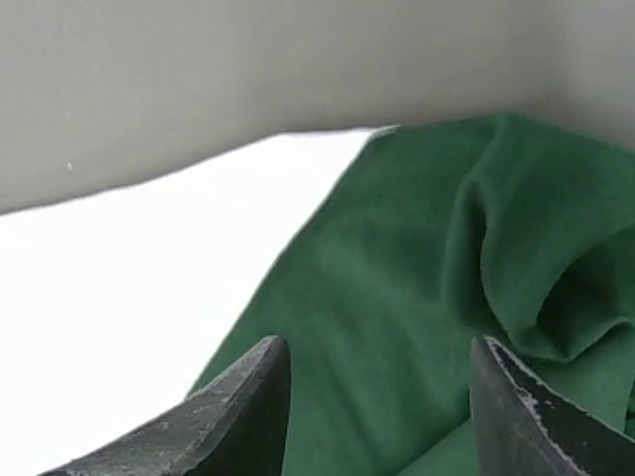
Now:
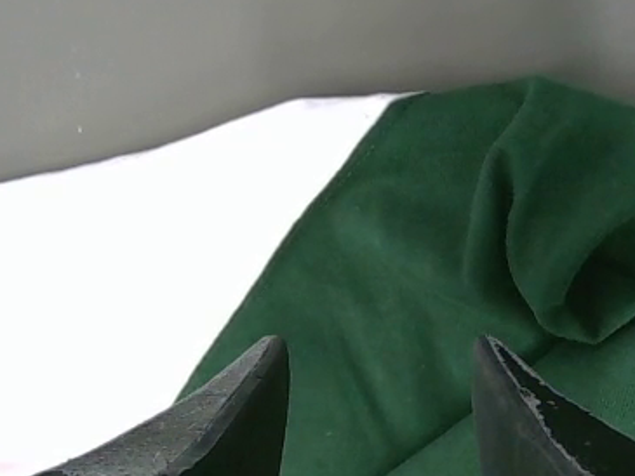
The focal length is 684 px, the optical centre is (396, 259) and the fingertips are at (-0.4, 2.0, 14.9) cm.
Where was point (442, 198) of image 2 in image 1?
[420, 227]
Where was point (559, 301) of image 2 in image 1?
[532, 322]
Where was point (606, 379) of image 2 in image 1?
[579, 396]
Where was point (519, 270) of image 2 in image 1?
[493, 293]
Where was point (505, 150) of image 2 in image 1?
[477, 182]
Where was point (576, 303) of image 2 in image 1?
[548, 323]
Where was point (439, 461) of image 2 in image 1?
out of view
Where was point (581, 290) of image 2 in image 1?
[552, 312]
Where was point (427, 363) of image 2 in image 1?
[409, 385]
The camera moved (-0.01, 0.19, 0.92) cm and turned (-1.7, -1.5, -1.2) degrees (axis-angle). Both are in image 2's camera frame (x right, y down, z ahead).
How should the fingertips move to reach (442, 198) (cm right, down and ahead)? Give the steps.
In image 1: (420, 227)
Lens distortion: small
With the camera's turn undone = (420, 227) rotated by (1.7, 1.5, 1.2) degrees = (439, 207)
Parallax in y = 207 - 198 = 9 px, too small to triangulate
Depth: about 19.9 cm
Right of the camera = (x - centre x) * depth / focal length = (442 - 396) * 19.9 / 684 = 1.3 cm
Down from the camera = (y - centre y) * depth / focal length = (198 - 259) * 19.9 / 684 = -1.8 cm
From the fingertips = (right, down, depth) - fingertips = (1.3, -1.8, 19.9) - (-0.4, 2.0, 14.9) = (1.7, -3.8, 5.0) cm
Is that point where the fingertips would close? no
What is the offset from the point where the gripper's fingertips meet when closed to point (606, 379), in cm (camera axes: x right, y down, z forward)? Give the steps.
In image 1: (579, 396)
Lens distortion: small, but the shift is too small to rely on once the turn is undone
Depth: about 17.6 cm
Right of the camera = (x - centre x) * depth / focal length = (606 - 396) * 17.6 / 684 = 5.4 cm
Down from the camera = (y - centre y) * depth / focal length = (379 - 259) * 17.6 / 684 = 3.1 cm
From the fingertips = (right, down, depth) - fingertips = (5.4, 3.1, 17.6) - (-0.4, 2.0, 14.9) = (5.8, 1.1, 2.7) cm
Is that point where the fingertips would close? no
